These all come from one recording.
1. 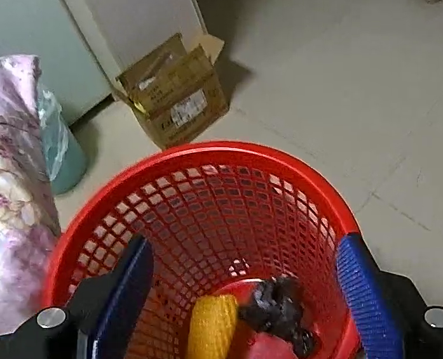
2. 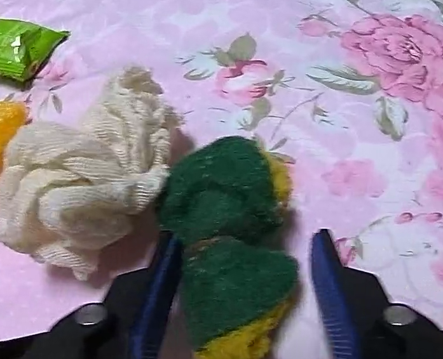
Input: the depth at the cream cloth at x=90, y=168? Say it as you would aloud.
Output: One hundred fifteen millimetres.
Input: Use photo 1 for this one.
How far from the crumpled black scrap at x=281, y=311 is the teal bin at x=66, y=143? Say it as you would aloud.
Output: One thousand fifty-four millimetres.
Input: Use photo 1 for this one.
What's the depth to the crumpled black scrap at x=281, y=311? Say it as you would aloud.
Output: Three hundred eighteen millimetres.
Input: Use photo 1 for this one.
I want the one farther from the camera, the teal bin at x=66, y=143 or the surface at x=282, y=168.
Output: The teal bin at x=66, y=143.
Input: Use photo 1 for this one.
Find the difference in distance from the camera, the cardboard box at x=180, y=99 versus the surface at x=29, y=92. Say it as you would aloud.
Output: Six hundred fifty millimetres.
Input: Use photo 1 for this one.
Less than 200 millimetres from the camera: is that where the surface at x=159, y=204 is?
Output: No.
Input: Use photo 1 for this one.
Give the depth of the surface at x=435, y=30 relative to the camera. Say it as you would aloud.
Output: One thousand two hundred forty-nine millimetres.
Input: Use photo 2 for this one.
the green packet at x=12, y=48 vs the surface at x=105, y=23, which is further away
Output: The surface at x=105, y=23.
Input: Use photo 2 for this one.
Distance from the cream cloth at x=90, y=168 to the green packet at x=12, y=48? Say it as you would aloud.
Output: One hundred thirty-two millimetres.
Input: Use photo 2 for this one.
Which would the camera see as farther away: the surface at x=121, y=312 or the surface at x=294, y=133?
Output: The surface at x=294, y=133.
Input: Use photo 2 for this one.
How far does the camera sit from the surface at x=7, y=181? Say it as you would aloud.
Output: One hundred fifteen millimetres.
